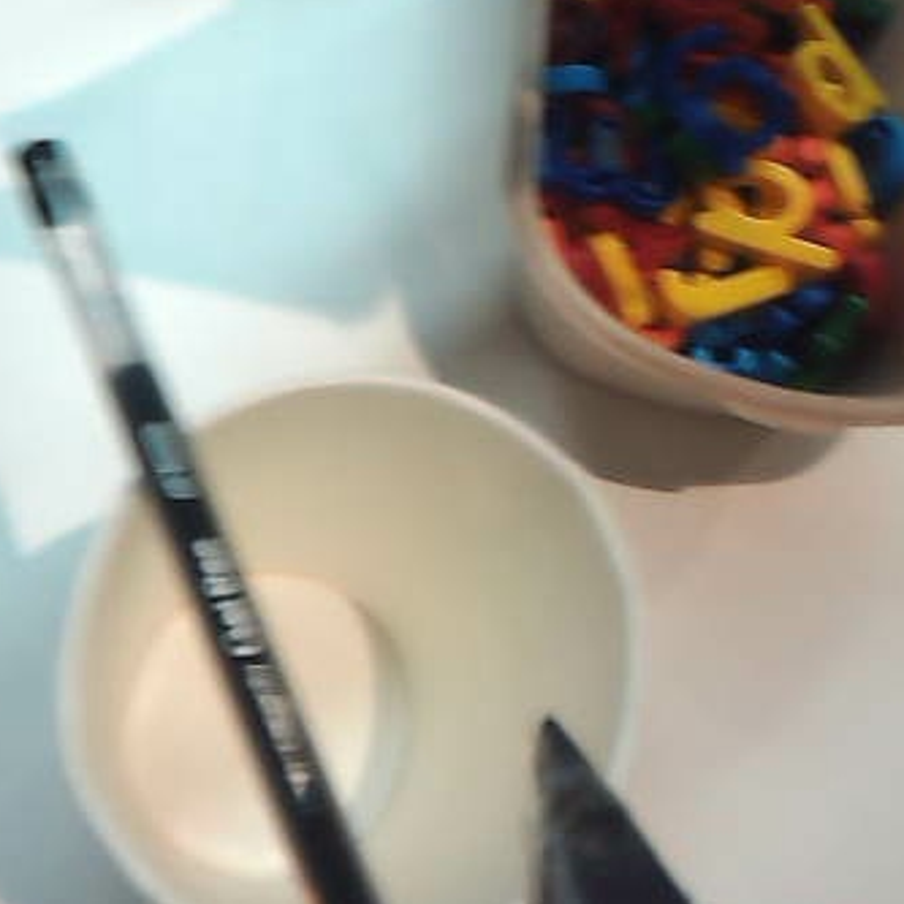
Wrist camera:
Input: How far apart sideways are the gripper tips and the cup @ x=435, y=560, and in what direction (inches)?
Output: 0.8 inches right
Input: Would the hand remain short of the cup @ x=435, y=560 following a 6 inches forward move along its axis? Answer yes or no.
Output: No
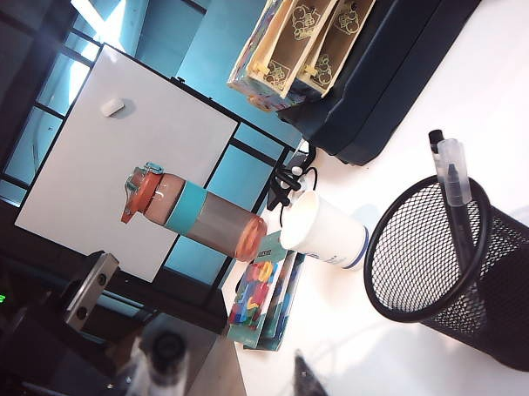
Input: How far apart sideways are the gripper tips and the cup, and in what direction (inches)?
Output: 2.6 inches right
Input: Would the hand remain short of the pen container @ x=416, y=282 following a 10 inches forward move along its axis? Answer yes or no.
Output: No
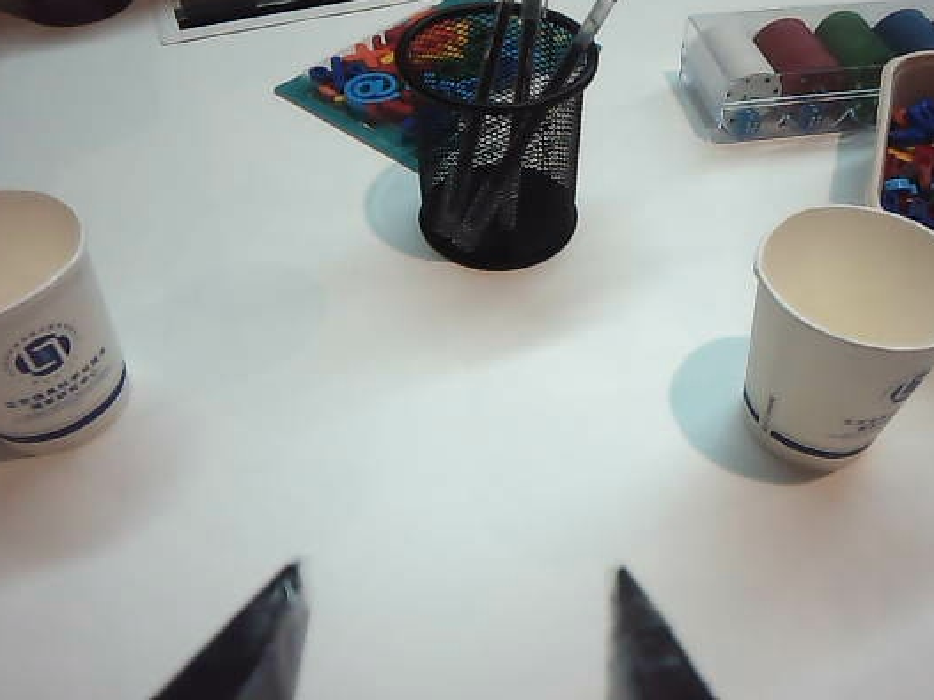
Input: How far apart sideways are the gripper tips and the cup @ x=865, y=293, and in what direction (inches)?
Output: 5.5 inches right
Input: Would the hand remain short of the cup @ x=865, y=293 following a 20 inches forward move along its axis? Answer yes or no.
Output: No
